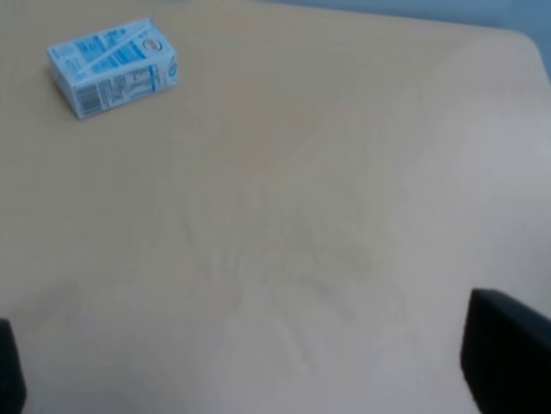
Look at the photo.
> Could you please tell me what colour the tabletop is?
The tabletop is a pale beige or light tan.
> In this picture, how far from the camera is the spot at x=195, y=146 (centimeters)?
49.2cm
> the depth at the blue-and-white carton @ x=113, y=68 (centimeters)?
47.9cm
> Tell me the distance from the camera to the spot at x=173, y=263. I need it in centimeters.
42.1cm
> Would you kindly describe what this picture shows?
A small blue-and-white carton lies on a mostly empty light-coloured table, with dark gripper fingers visible at the lower corners.
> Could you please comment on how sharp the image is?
The image is rather soft and slightly blurry.
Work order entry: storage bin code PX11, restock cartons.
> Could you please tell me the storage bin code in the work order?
The bin code is PX11.
